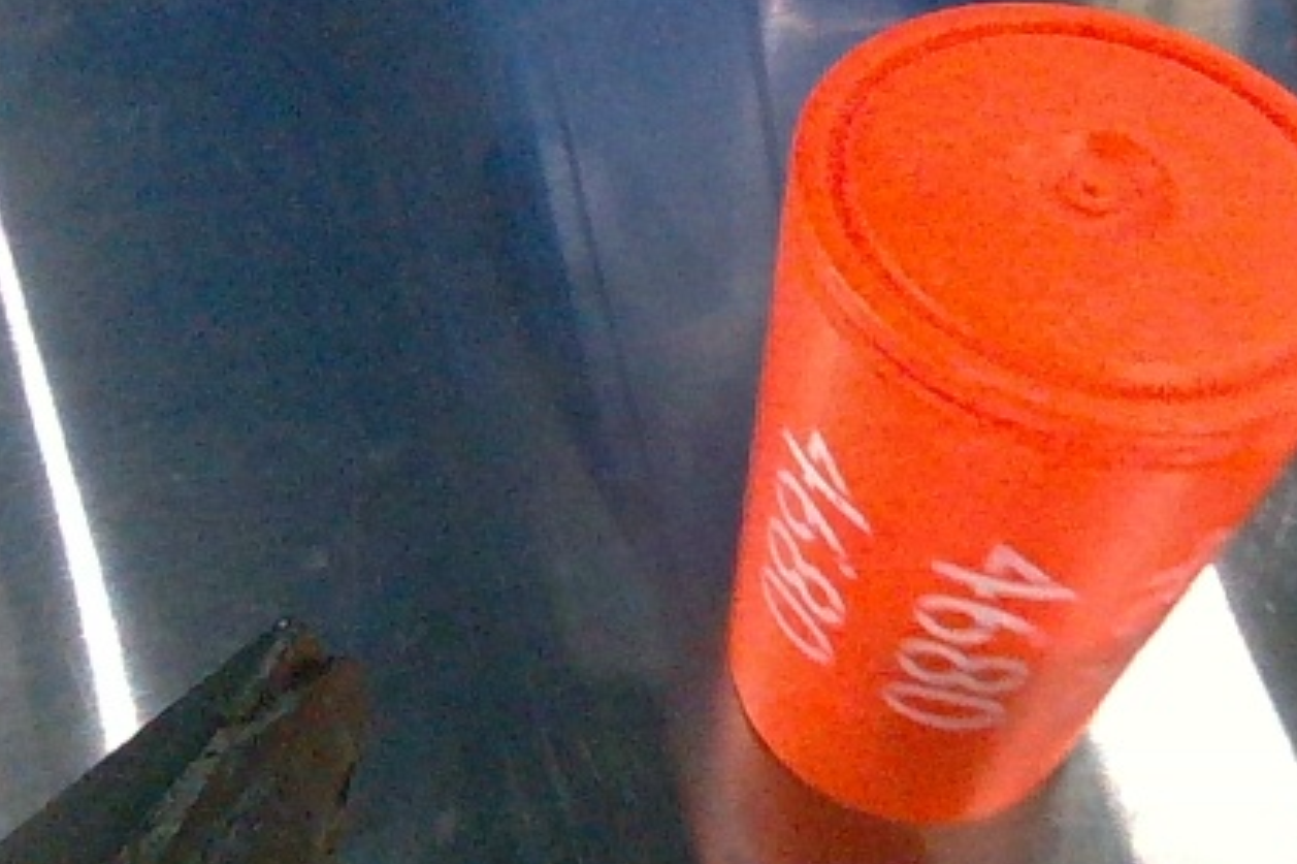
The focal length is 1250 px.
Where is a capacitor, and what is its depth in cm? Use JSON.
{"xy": [1054, 413], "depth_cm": 8.7}
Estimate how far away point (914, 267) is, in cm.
9.3
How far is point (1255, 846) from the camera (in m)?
0.154
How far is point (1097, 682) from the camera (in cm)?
12.7
